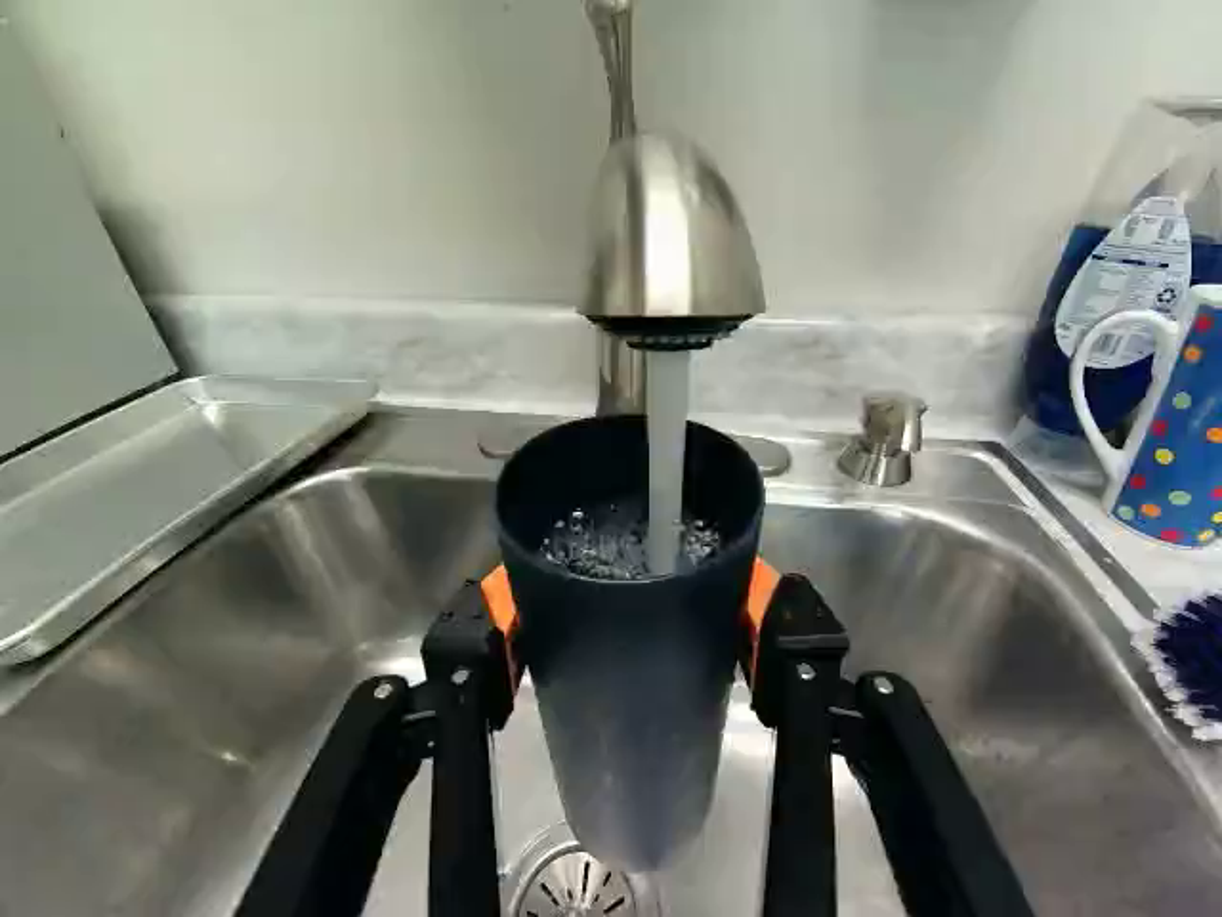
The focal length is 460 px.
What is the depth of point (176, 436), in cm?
43.5
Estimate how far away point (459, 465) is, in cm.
38.0
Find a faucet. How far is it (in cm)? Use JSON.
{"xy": [875, 457], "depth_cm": 34.2}
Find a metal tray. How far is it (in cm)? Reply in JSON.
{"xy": [138, 486], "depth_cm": 36.4}
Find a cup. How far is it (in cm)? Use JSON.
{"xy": [1148, 486], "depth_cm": 28.1}
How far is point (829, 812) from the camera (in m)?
0.091
